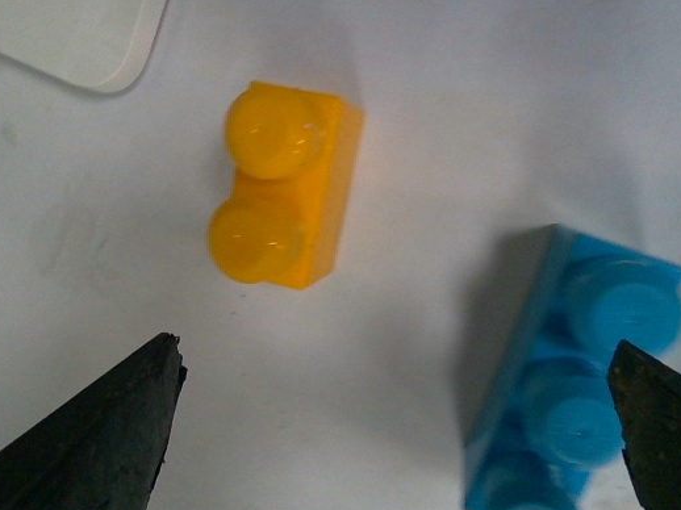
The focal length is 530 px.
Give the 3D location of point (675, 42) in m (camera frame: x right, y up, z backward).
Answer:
(0.116, 0.074, -0.181)

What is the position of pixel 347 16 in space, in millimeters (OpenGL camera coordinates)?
(3, 95, -209)

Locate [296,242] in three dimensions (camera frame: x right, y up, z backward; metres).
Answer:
(-0.015, 0.004, -0.176)

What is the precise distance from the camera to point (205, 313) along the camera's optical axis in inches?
9.49

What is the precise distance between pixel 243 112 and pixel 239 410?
14.1cm

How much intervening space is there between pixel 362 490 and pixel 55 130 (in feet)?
0.729

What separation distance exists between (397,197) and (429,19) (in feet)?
0.228

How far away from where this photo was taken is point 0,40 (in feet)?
0.784

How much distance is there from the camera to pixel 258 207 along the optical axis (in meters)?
0.171

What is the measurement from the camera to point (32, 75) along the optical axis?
0.834 feet

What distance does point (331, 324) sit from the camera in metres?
0.224

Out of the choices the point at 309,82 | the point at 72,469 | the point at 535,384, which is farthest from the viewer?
the point at 309,82

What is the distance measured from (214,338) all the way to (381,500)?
4.06 inches

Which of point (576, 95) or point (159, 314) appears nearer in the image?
point (576, 95)

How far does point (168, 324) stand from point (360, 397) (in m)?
0.097

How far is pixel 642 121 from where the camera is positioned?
18.6 centimetres

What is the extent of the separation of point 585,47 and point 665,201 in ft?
0.204

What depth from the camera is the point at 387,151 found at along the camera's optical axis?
0.210m

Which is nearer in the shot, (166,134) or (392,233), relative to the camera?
(392,233)

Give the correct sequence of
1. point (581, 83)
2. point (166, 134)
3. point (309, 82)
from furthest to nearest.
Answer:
point (166, 134), point (309, 82), point (581, 83)

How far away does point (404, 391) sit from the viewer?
0.217m

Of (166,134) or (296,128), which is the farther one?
(166,134)

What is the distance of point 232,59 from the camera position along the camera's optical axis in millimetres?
224
